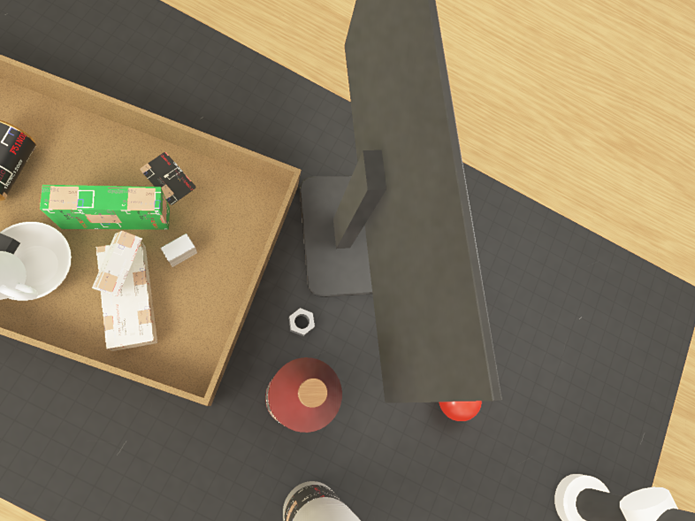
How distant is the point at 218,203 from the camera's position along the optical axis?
935mm

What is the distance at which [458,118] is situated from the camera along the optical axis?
1.89m

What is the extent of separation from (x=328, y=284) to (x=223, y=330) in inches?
7.48

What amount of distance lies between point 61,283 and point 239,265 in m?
0.28

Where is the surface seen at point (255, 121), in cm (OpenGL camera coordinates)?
(-16.8, 25.5, -98.9)

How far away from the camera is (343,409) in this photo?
884 mm

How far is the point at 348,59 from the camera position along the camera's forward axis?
0.88 meters

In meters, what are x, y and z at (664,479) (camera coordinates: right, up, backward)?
(0.981, -0.679, -1.676)

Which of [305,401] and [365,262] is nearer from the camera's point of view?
[305,401]

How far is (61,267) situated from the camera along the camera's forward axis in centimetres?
85.5

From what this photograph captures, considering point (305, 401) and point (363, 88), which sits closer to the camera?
point (305, 401)

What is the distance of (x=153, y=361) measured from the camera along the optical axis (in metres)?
0.85

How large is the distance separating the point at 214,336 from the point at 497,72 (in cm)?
155.4

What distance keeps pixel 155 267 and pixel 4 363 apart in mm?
258

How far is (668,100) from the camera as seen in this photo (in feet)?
6.78

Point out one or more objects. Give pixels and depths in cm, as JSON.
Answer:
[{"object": "box", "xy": [130, 306], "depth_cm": 83.0}, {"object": "card", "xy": [168, 178], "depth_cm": 93.0}, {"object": "mug", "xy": [10, 278], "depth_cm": 74.2}]

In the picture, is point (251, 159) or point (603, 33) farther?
point (603, 33)

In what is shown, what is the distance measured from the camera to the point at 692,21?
2193 millimetres
